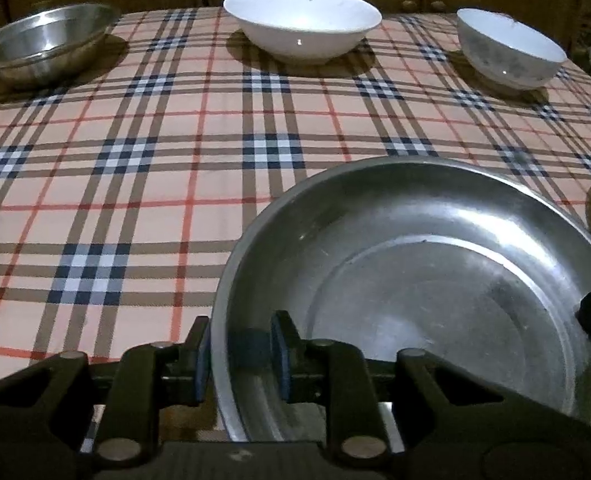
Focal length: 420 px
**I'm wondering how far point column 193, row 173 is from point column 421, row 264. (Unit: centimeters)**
14.7 centimeters

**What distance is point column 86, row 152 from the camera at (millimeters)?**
263 millimeters

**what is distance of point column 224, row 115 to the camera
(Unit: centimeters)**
29.9 centimeters

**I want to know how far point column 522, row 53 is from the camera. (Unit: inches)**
12.5 inches

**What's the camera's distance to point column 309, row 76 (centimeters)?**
35.1 centimeters

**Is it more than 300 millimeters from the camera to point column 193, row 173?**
No

